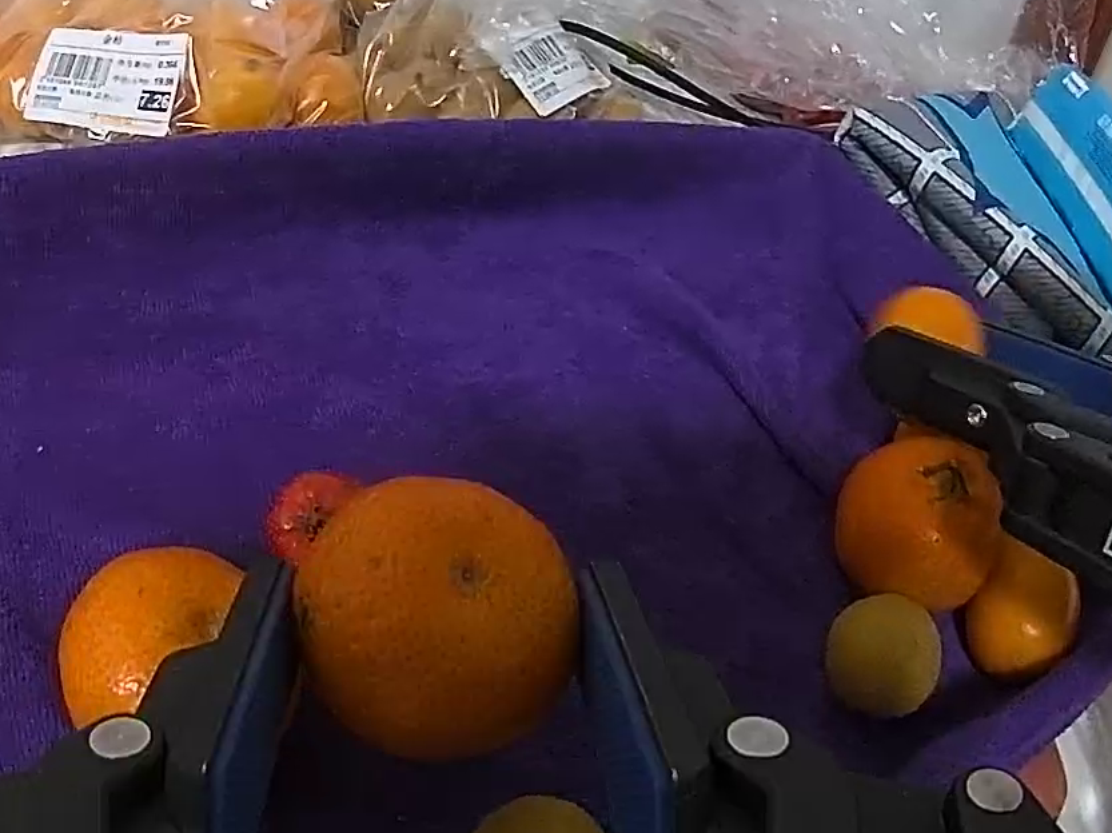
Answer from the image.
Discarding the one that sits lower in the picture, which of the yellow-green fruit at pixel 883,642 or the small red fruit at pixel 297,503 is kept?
The small red fruit.
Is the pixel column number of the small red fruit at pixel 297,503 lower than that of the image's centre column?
Yes.
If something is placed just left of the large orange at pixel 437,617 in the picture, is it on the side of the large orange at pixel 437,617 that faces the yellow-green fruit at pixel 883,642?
No.
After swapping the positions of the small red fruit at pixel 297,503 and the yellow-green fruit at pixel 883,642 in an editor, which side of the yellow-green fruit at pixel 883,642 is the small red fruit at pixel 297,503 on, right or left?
Right.
